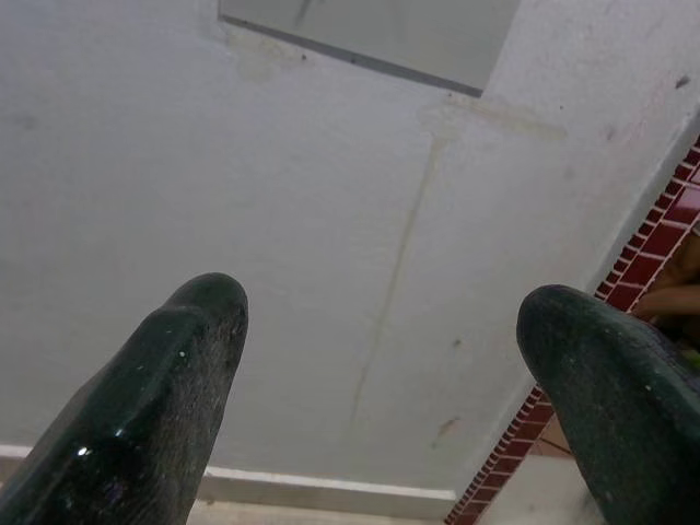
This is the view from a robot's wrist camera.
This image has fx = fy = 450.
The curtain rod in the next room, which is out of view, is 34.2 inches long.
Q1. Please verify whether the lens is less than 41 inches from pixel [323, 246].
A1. yes

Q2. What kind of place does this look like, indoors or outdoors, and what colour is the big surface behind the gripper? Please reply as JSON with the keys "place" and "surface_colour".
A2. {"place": "indoors", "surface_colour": "white"}

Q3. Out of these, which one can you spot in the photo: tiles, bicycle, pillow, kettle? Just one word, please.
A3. Tiles

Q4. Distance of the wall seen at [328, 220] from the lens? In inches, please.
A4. approximately 22.6 inches

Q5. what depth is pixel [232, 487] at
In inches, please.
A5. approximately 32.4 inches

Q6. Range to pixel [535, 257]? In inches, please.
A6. approximately 24.7 inches

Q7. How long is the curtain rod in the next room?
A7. The curtain rod in the next room is 34.2 inches long.

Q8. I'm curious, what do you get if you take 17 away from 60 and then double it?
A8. You get 86, since 60 minus 17 is 43 and twice 43 is 86.

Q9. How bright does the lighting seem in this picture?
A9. Rather dim

